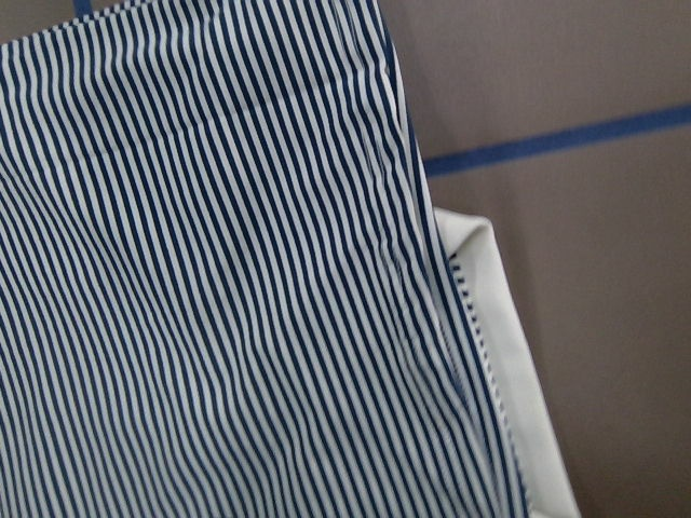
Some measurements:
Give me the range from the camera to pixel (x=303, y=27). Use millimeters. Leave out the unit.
249

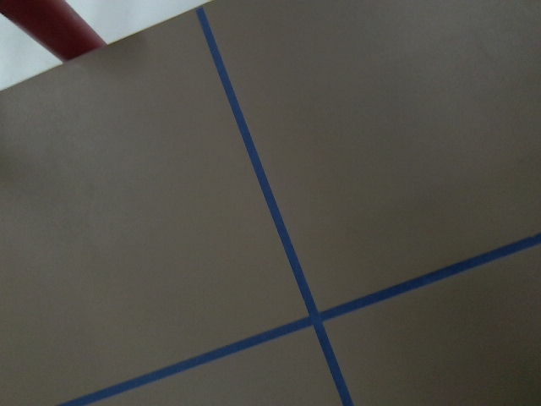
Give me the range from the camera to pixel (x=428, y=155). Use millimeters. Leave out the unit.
412

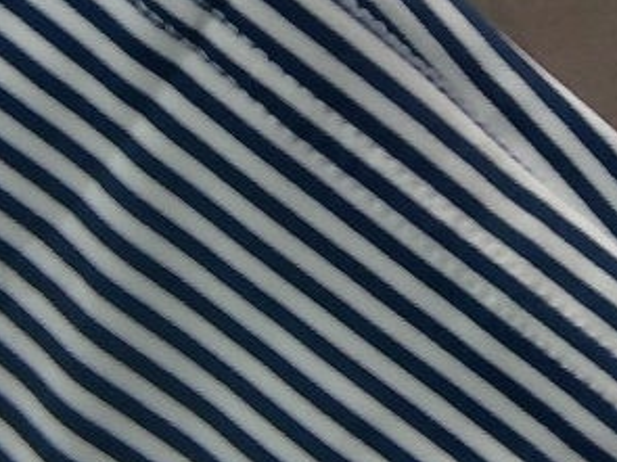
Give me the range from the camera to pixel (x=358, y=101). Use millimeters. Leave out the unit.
145

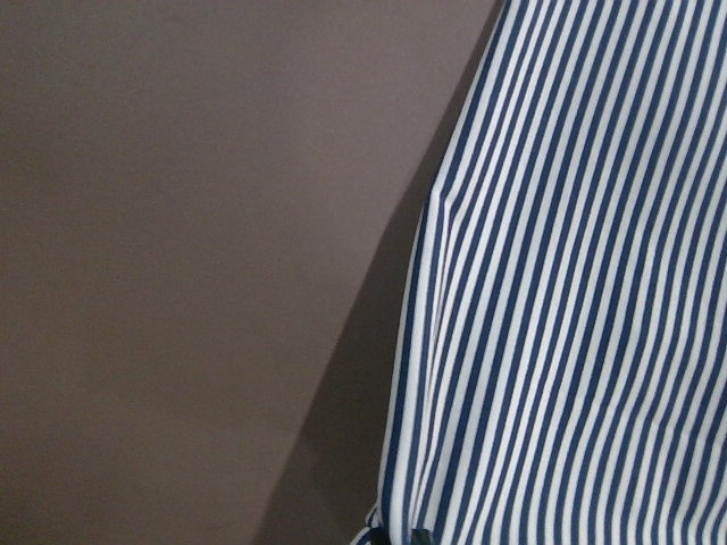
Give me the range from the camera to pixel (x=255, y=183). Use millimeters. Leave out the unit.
203

